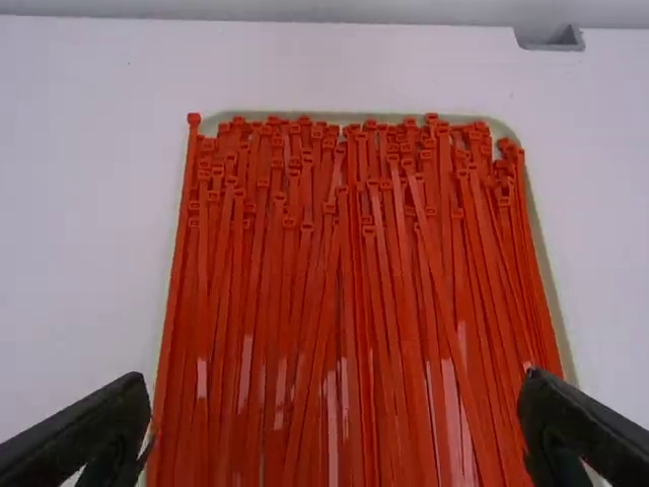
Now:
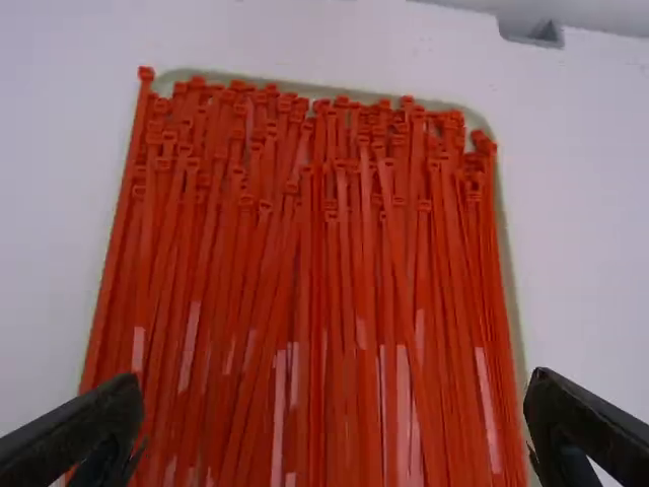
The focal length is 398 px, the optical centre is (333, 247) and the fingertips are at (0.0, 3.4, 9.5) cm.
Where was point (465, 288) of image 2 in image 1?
[505, 290]
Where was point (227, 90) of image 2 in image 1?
[265, 125]
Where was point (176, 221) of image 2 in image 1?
[228, 247]
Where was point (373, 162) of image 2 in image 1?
[403, 177]
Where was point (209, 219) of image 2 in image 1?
[257, 243]
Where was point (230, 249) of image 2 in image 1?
[277, 269]
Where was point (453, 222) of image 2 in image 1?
[487, 228]
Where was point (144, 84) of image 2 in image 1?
[192, 128]
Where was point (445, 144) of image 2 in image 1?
[472, 154]
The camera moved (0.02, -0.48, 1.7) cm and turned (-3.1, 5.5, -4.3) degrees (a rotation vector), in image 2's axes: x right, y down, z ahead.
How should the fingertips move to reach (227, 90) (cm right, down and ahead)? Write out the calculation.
Same point in image 1: (265, 125)
Lens distortion: small
Corrected for the turn = (265, 125) rotated by (3.1, -5.5, 4.3) degrees = (234, 92)
Shift in x = 234 − 227 = 7 px, too small to triangulate
Depth ≈ 28.0 cm
Right of the camera = (x − centre x) × depth / focal length = (227 − 333) × 28.0 / 398 = -7.5 cm
Down from the camera = (y − centre y) × depth / focal length = (90 − 247) × 28.0 / 398 = -11.0 cm
From the fingertips = (right, down, depth) − fingertips = (-7.5, -11.0, 28.0) − (0.0, 3.4, 9.5) = (-7.5, -14.4, 18.5) cm
If I closed now, would that point be between the fingertips? no
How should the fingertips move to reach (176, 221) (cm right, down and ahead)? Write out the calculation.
Same point in image 1: (228, 247)
Lens distortion: small
Corrected for the turn = (228, 247) rotated by (3.1, -5.5, 4.3) degrees = (187, 216)
Shift in x = 187 − 176 = 11 px
Pixels from centre = 187 − 333 = -146 px
Depth = (focal length × move right − pixels from centre × move ahead) / shift = (398 × 0.02 − (-146) × 1.7) / 11 = (7.96 − (-248.2)) / 11 = 256.16 / 11 = 23.3 cm
Right of the camera = (x − centre x) × depth / focal length = (176 − 333) × 23.3 / 398 = -9.2 cm
Down from the camera = (y − centre y) × depth / focal length = (221 − 247) × 23.3 / 398 = -1.5 cm
From the fingertips = (right, down, depth) − fingertips = (-9.2, -1.5, 23.3) − (0.0, 3.4, 9.5) = (-9.2, -4.9, 13.8) cm
If I closed now, would that point be between the fingertips? no
